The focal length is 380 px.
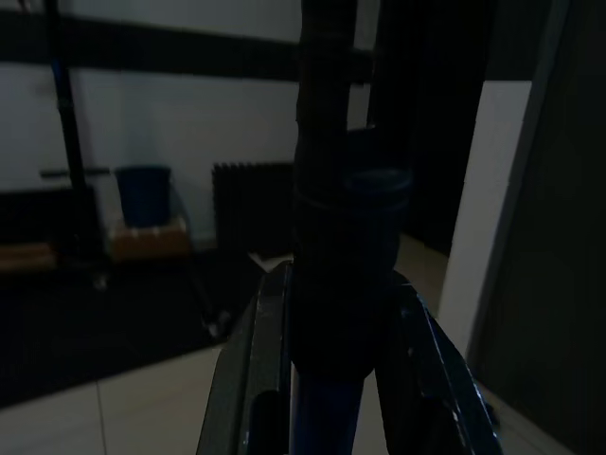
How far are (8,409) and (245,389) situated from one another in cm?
131.2

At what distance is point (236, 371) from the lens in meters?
0.07

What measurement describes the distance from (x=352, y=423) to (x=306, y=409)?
0.045 ft

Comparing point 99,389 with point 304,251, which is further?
point 99,389

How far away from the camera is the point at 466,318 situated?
1.16 metres

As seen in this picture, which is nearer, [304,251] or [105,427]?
[304,251]

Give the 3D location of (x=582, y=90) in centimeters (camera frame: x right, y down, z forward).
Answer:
(68.7, -34.0, 89.7)

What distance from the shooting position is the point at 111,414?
1014 mm

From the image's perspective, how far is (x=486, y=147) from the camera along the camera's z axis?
1.05 meters

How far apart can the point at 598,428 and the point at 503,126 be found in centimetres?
81.7

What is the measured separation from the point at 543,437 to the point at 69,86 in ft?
6.32

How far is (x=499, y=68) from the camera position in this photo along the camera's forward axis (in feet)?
3.27

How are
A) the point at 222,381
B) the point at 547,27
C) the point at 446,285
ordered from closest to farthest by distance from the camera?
the point at 222,381, the point at 547,27, the point at 446,285

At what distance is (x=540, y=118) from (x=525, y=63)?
146 millimetres

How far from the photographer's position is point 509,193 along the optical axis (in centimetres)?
101.8

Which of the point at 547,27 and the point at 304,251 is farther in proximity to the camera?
the point at 547,27

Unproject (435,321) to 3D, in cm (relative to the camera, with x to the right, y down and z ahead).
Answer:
(2.7, 1.9, 7.6)

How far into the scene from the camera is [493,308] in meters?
1.13

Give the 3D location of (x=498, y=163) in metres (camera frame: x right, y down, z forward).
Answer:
(0.544, -0.183, 1.025)

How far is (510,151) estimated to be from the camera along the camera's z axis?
99.3cm

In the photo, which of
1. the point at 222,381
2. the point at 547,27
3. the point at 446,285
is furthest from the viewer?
the point at 446,285

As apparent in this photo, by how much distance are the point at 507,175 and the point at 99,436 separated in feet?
4.19

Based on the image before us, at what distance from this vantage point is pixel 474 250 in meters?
1.11
